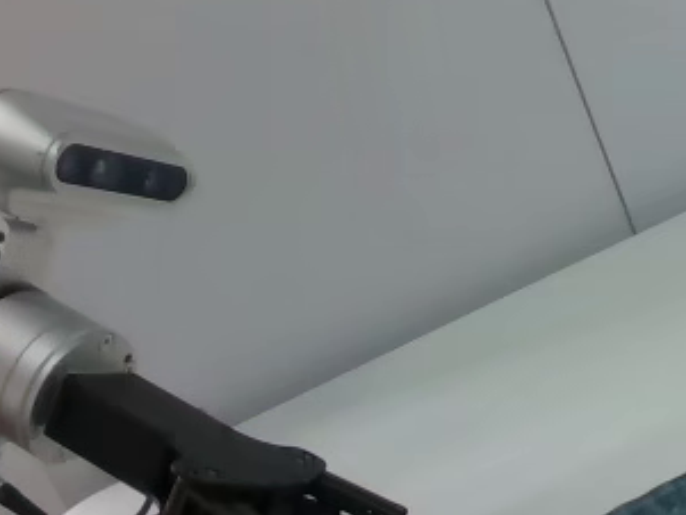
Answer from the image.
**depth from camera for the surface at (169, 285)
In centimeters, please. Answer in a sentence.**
The range from the camera to the surface at (169, 285) is 86.0 cm.

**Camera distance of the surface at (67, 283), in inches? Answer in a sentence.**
From the lens, the surface at (67, 283) is about 33.5 in away.

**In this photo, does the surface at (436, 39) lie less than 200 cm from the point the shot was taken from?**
Yes

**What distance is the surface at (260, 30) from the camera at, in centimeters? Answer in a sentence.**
The surface at (260, 30) appears at a camera distance of 83.1 cm.

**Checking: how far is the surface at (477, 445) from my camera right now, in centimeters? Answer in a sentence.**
Relative to the camera, the surface at (477, 445) sits at a depth of 66.1 cm.

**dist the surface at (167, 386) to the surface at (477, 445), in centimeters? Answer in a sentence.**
In the real scene, the surface at (167, 386) and the surface at (477, 445) are separated by 27.6 cm, point to point.

